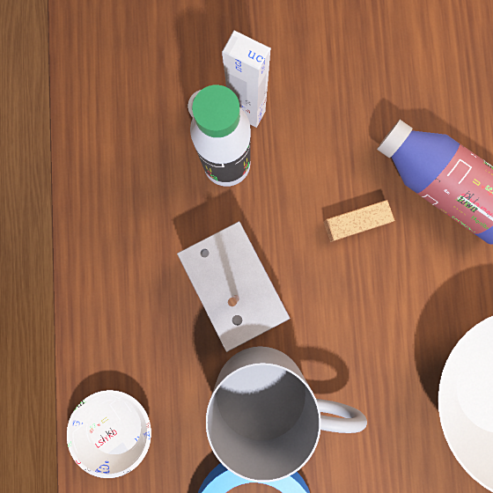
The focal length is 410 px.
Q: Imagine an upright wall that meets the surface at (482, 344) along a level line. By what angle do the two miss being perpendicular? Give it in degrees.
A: 50°
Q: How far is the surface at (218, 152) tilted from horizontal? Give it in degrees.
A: 70°
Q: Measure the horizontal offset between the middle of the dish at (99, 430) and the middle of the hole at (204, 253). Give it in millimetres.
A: 168 mm
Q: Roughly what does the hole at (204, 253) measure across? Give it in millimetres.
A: 7 mm
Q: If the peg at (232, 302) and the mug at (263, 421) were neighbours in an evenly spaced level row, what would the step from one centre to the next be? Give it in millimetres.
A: 86 mm
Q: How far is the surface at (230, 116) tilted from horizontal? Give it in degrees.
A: 1°
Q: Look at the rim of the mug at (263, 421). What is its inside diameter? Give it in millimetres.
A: 77 mm
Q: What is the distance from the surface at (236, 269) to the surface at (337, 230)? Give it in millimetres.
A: 97 mm
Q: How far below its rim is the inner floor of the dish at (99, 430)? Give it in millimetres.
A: 16 mm
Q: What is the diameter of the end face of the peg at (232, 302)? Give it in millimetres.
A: 6 mm
